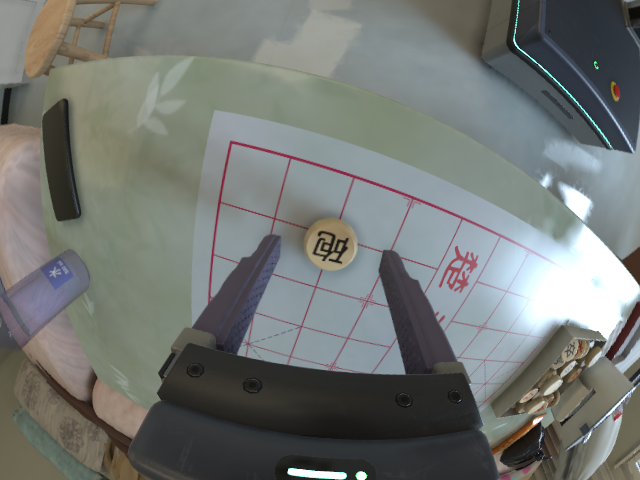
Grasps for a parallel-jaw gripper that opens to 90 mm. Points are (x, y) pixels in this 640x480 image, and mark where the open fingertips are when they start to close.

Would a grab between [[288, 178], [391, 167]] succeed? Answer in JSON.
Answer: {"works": false, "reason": "misses"}

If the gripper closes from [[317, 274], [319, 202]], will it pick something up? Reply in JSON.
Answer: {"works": true}

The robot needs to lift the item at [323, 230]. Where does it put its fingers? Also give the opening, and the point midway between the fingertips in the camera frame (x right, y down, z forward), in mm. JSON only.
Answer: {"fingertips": [[291, 238], [370, 243]], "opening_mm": 61, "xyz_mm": [8, 1, 191]}

